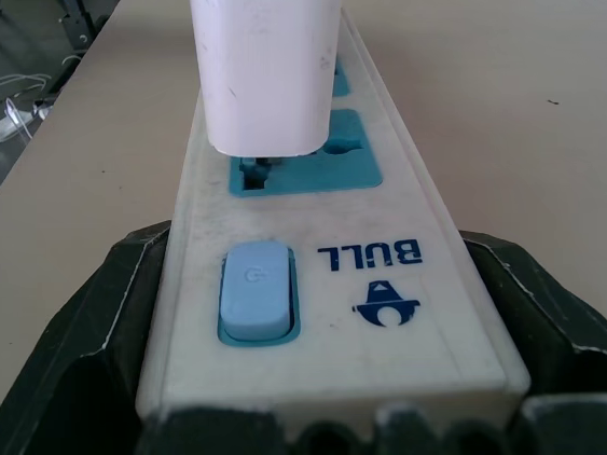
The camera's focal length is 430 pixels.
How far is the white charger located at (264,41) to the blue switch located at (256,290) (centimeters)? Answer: 4 cm
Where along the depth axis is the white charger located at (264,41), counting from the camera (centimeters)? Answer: 7 cm
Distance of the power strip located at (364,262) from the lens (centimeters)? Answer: 7 cm
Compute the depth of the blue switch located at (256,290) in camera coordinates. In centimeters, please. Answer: 7 cm
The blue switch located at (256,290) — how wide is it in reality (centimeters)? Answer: 1 cm
